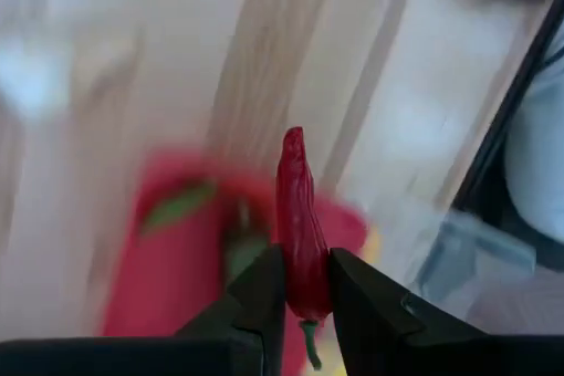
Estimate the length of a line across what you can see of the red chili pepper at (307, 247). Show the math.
Actual span ~ 1.3 cm
Edges: (282, 251), (326, 245)
Apparent span = sqrt((326 - 282)**2 + (251 - 245)**2) = 44 px
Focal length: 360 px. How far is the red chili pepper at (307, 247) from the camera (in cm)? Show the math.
Depth = focal length * actual span / apparent span = 360 * 1.3 / 44 = 10.6 cm
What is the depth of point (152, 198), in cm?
21.6
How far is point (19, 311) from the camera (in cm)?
21.4
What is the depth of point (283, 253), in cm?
10.1
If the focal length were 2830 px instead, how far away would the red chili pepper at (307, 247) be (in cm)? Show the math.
Depth = focal length * actual span / apparent span = 2830 * 1.3 / 44 = 83.6 cm
